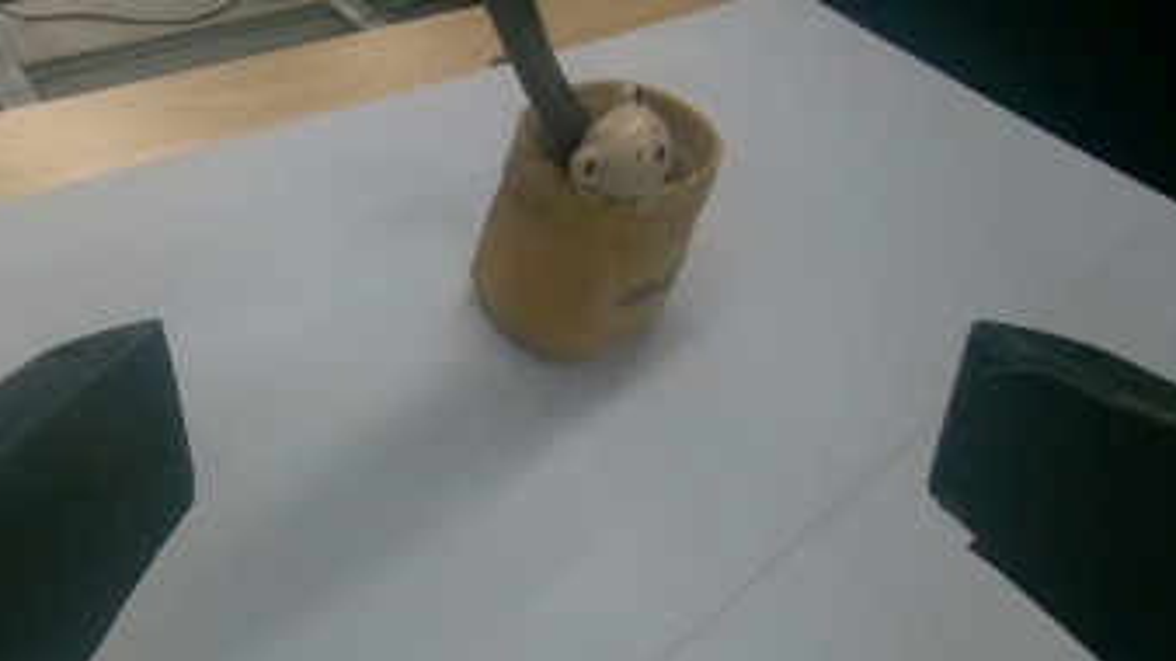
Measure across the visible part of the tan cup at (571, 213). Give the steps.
True span ≈ 7.0 cm
Opposite edges: (499, 189), (684, 251)
Span in the image = √((684 - 499)² + (251 - 189)²) = 195 px
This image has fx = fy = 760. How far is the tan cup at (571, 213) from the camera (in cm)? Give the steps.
Depth = focal length × true span / span in the image = 760 × 7.0 / 195 = 27.3 cm
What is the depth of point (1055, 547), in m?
0.07
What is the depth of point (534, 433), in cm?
27.6
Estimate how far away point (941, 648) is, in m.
0.25
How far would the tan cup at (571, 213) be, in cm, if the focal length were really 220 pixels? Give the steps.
Depth = focal length × true span / span in the image = 220 × 7.0 / 195 = 7.9 cm
